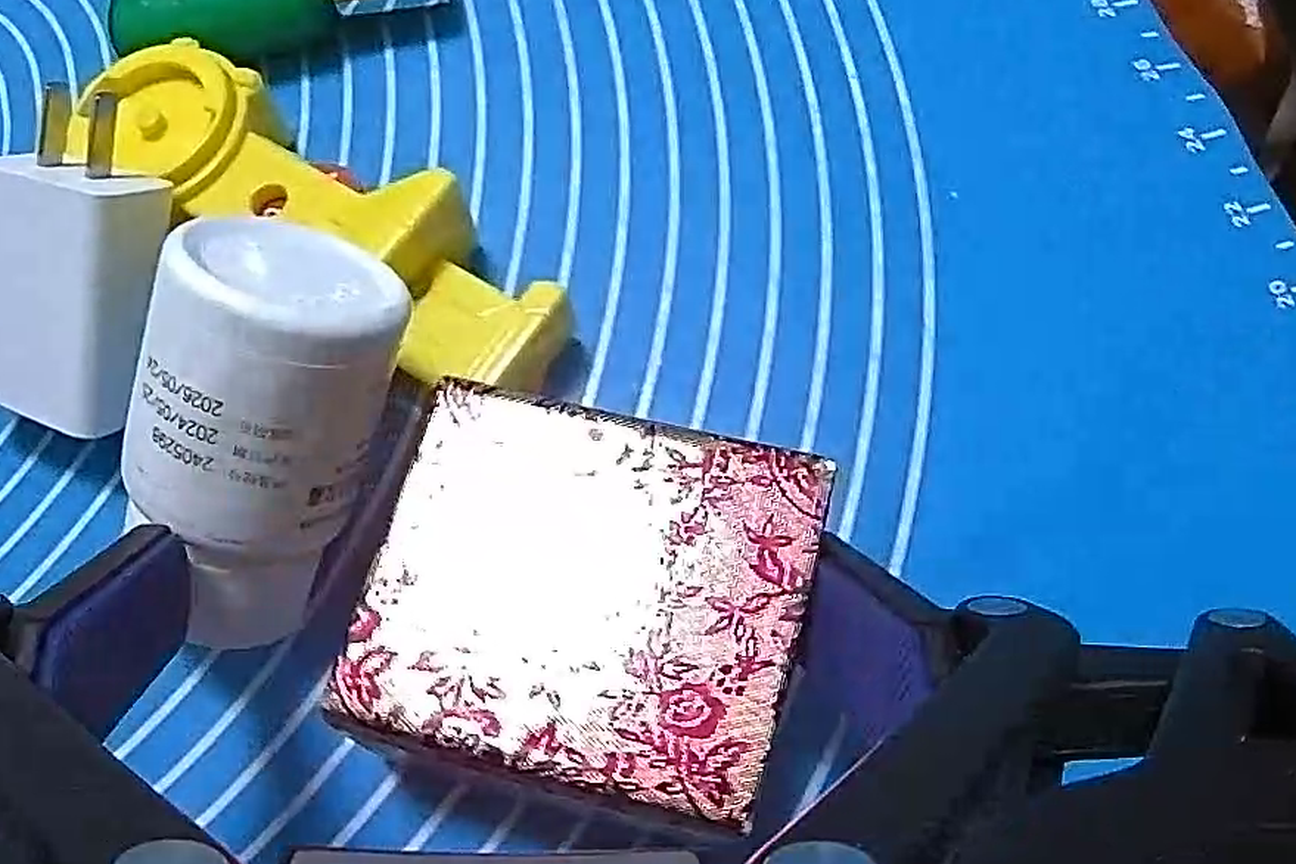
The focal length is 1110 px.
1. The white bottle at (276, 329) stays where it is. Does the floral box at (580, 615) need to be moved left or right to reach it?
left
2. With respect to the yellow toy at (195, 117), where is the floral box at (580, 615) in depth from the camera: farther or closer?
closer
3. hey, quick one: if someone slid the white bottle at (276, 329) over to the yellow toy at (195, 117), would it be getting closer to the camera or farther from it?
farther
4. Hey, how would you shift the white charger at (64, 242) so it ends up where the yellow toy at (195, 117) is? Use the camera's left/right, up/down and forward/back. (in cm) Positive means left and up and forward.
-1.4, 2.7, 3.4
5. Can you tell me if the floral box at (580, 615) is narrow enough for a gripper that opens to 10 cm? Answer yes or no.
yes
6. If the robot picked up the white charger at (64, 242), which way would it have to carry it in the image to reach the floral box at (580, 615), down or up?
down
